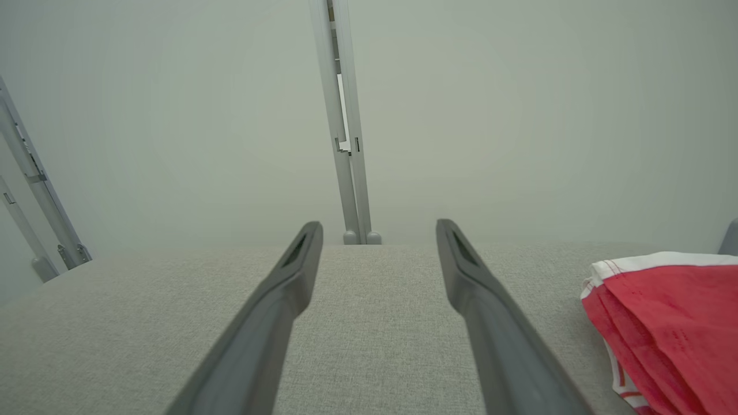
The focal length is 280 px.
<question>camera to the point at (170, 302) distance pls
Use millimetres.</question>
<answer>about 371 millimetres</answer>
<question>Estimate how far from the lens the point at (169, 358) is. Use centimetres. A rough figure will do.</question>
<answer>about 28 centimetres</answer>
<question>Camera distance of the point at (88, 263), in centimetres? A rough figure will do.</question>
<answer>about 54 centimetres</answer>
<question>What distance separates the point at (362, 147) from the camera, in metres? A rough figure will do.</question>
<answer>about 0.72 metres</answer>
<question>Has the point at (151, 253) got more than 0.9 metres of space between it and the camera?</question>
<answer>no</answer>
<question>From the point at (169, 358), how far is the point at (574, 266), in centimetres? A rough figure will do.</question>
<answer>about 49 centimetres</answer>
